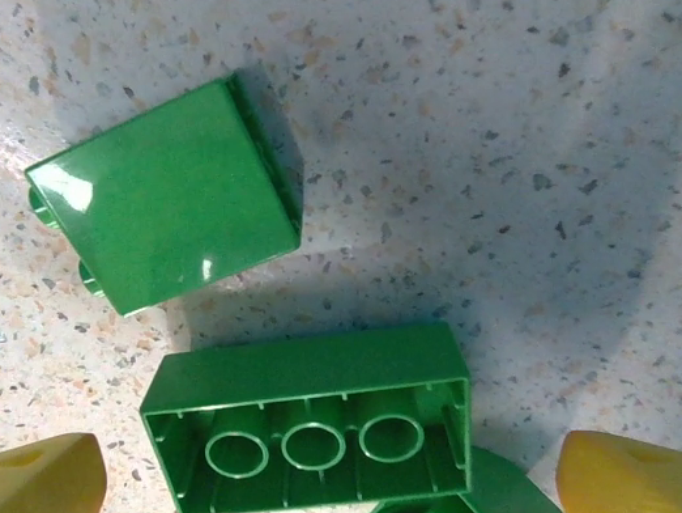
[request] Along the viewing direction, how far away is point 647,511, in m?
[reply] 0.070 meters.
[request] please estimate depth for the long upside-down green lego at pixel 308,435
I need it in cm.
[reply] 10.8 centimeters.
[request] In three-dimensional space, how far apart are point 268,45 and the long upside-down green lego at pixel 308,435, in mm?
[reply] 78 millimeters.
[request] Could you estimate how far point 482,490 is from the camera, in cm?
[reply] 11.9 centimeters.
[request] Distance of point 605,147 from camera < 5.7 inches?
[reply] Yes.
